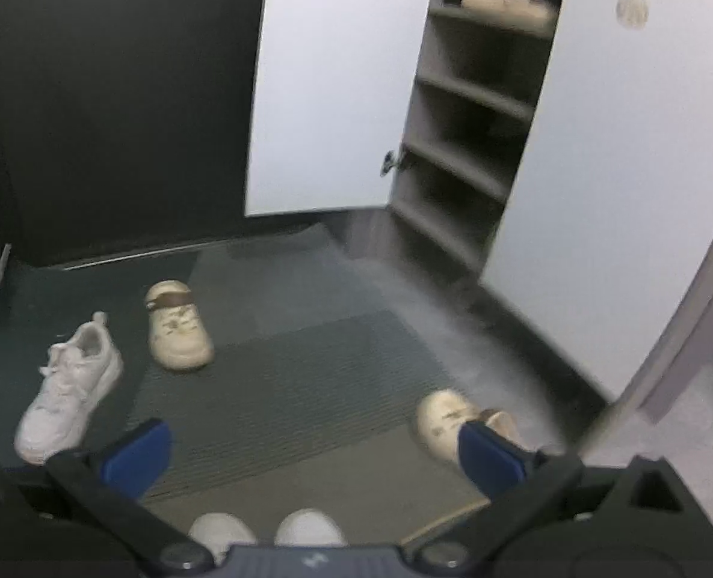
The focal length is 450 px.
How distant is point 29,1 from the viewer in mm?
619

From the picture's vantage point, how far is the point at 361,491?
2.195 feet

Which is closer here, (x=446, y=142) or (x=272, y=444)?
(x=272, y=444)

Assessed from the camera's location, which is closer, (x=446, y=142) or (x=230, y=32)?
(x=230, y=32)

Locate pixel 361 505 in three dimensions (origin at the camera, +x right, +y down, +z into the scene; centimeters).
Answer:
(1.3, 33.9, 64.7)

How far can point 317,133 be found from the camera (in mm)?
983

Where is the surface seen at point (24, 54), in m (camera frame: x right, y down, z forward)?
(-0.706, -0.537, 0.679)

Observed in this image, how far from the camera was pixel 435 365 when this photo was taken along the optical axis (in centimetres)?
95.4

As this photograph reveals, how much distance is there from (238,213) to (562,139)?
0.838 meters

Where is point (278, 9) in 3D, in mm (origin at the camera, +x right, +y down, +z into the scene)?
(-145, -573, 774)

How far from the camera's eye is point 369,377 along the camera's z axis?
34.99 inches

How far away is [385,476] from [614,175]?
633 millimetres

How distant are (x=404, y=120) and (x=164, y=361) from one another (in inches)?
31.19

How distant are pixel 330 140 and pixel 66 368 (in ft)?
2.438

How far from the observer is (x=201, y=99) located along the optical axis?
0.963 meters

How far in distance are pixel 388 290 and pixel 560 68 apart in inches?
27.43

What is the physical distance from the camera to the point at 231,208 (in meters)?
1.166

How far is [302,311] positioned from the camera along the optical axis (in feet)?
3.359

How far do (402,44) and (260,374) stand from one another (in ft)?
2.654

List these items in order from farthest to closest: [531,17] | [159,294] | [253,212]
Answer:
[253,212]
[159,294]
[531,17]

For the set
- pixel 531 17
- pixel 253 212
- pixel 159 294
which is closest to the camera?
pixel 531 17

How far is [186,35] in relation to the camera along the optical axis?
860 mm

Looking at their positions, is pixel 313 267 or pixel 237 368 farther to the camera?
pixel 313 267
